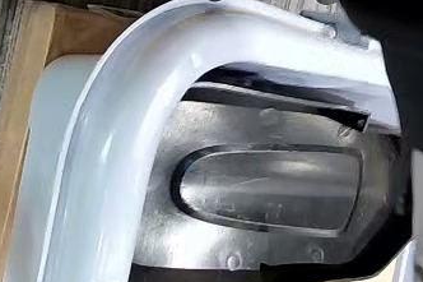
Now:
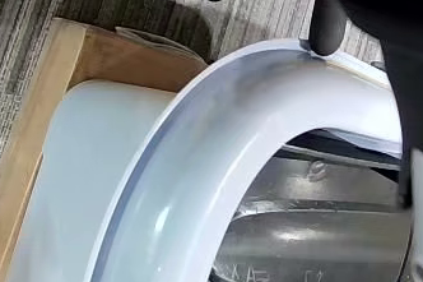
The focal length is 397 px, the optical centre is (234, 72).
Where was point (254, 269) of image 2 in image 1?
[220, 201]
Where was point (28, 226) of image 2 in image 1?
[24, 192]
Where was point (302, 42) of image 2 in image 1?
moved
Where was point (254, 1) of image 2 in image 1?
out of view
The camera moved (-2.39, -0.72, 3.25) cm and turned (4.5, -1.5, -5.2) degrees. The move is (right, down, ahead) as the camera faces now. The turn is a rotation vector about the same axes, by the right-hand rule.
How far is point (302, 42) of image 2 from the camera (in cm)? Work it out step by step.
Match in image 1: it moved, so can't triangulate
Estimated depth ≈ 13.8 cm
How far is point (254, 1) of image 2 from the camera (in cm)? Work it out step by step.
Match in image 1: out of view, so can't triangulate
Estimated depth ≈ 70.2 cm
